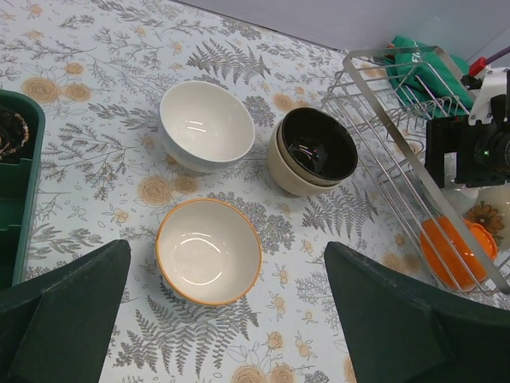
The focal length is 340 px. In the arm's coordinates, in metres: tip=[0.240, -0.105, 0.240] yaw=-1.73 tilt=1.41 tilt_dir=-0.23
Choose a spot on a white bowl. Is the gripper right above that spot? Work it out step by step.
White bowl: pixel (207, 244)
Spot straight below the gripper: (135, 328)
Gap right in the picture ≈ 0.068 m
Gap up in the picture ≈ 0.100 m
Picture right, in the arm's axes = (cos(yaw), sin(yaw)) = (cos(-1.73), sin(-1.73)) = (-0.159, -0.987)
Picture up, in the arm's axes = (-sin(yaw), cos(yaw)) = (0.987, -0.159)
Move = gap right × picture right + gap up × picture up = 0.068 × (-0.159, -0.987) + 0.100 × (0.987, -0.159) = (0.088, -0.083) m
New position = tip + move = (0.240, -0.105) + (0.088, -0.083) = (0.328, -0.188) m
Length of the move = √(0.088² + (-0.083)²) = 0.121 m
Lined up (within 0.02 m)? 0.121 ≥ 0.02, so no
